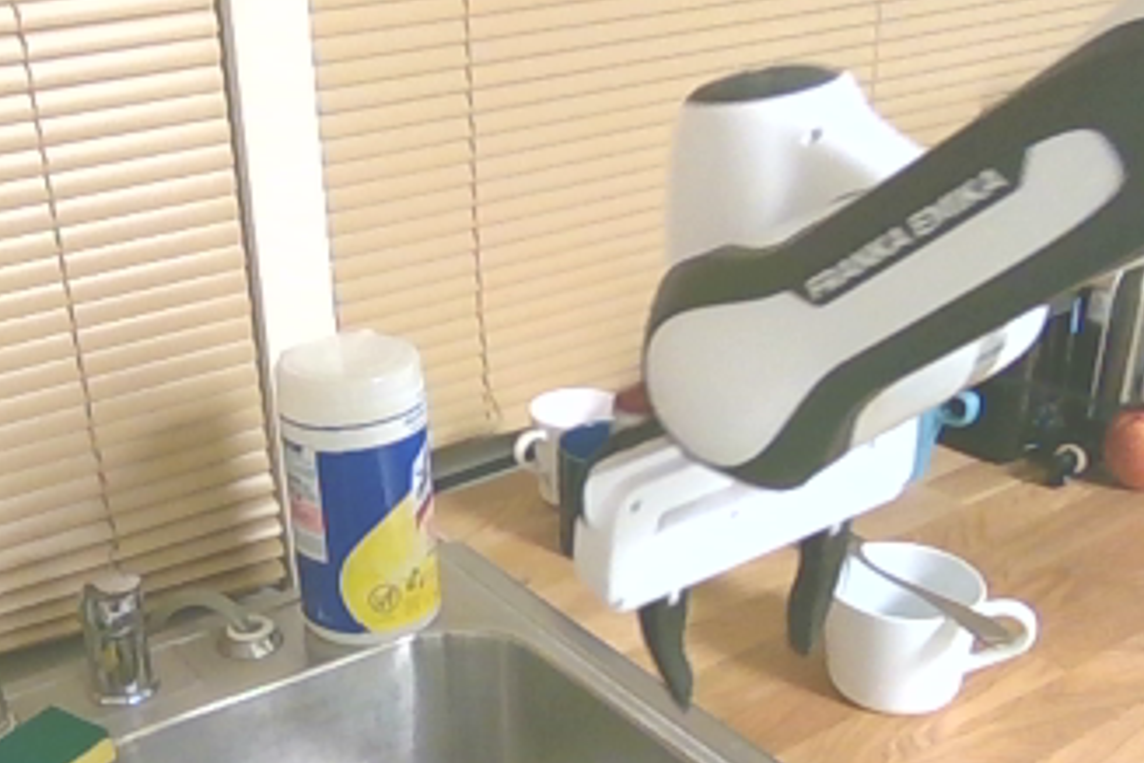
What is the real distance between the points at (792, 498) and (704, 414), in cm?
20.9
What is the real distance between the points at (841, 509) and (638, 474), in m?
0.141
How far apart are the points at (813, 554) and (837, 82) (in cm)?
28.1
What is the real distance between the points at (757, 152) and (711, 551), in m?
0.218
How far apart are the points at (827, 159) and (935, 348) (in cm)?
15.2
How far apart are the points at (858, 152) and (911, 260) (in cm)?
14.0
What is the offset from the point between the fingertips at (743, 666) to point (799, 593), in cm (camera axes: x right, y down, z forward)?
3.2, -4.3, -0.3
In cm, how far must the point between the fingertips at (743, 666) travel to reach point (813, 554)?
7.9
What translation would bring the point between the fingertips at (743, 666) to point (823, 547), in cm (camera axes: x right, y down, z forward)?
3.6, -7.1, -3.4
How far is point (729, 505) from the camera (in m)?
0.717
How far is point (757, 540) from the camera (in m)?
0.737
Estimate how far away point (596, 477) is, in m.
0.691
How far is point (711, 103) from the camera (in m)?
0.619
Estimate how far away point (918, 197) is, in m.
0.460
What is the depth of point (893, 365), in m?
0.488
